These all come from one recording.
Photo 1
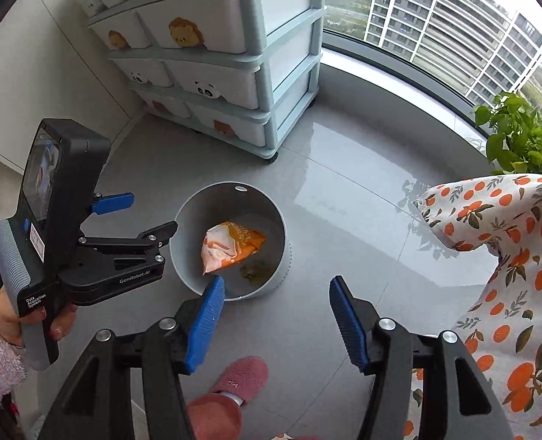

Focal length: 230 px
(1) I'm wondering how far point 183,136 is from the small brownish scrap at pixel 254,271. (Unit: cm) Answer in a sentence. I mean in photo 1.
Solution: Going straight from the small brownish scrap at pixel 254,271 to point 183,136 covers 59 cm.
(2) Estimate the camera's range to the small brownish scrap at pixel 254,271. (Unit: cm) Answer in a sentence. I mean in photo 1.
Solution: The camera sees the small brownish scrap at pixel 254,271 at a depth of 61 cm.
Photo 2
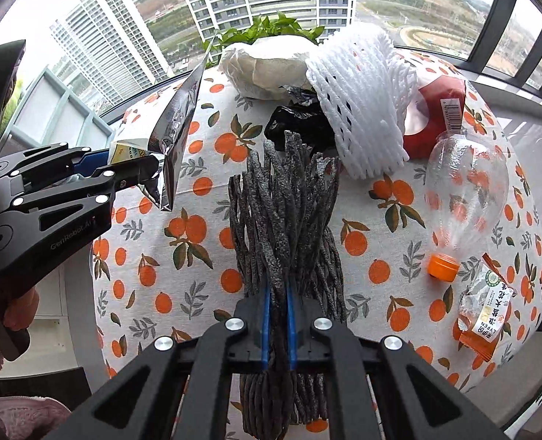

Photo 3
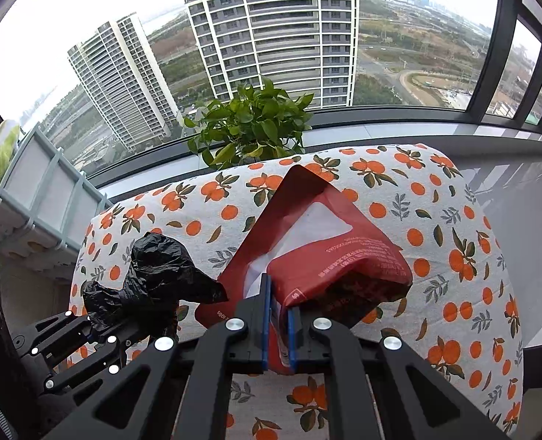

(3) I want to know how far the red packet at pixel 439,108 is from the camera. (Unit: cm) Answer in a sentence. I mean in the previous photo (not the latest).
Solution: The red packet at pixel 439,108 appears at a camera distance of 16 cm.
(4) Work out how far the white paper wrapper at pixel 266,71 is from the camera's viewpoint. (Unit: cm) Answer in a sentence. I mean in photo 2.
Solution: The z-distance from the camera to the white paper wrapper at pixel 266,71 is 19 cm.
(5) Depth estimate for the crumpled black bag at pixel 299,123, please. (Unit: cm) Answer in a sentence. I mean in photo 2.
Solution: The crumpled black bag at pixel 299,123 is at a depth of 18 cm.
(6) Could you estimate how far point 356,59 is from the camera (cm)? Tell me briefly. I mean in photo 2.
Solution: Looking through the camera, point 356,59 is about 15 cm away.
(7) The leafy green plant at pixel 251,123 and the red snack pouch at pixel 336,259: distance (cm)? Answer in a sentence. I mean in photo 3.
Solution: The estimated distance from the red snack pouch at pixel 336,259 to the leafy green plant at pixel 251,123 is 69 cm.
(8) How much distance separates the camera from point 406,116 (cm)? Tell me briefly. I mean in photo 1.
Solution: The depth of point 406,116 is 63 cm.
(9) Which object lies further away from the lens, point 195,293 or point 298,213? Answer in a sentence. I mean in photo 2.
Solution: In terms of distance to the camera, between point 195,293 and point 298,213 the larger belongs to point 195,293.
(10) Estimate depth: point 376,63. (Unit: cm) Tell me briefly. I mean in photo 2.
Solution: The depth of point 376,63 is 14 cm.
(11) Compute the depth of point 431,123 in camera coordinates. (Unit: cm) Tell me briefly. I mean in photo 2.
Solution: The range from the camera to point 431,123 is 17 cm.
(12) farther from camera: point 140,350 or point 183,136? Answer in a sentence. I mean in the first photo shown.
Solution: Of point 140,350 and point 183,136, the more distant from the viewpoint is point 183,136.
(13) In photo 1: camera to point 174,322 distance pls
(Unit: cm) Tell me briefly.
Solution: Measured from the camera, point 174,322 is 8 cm away.
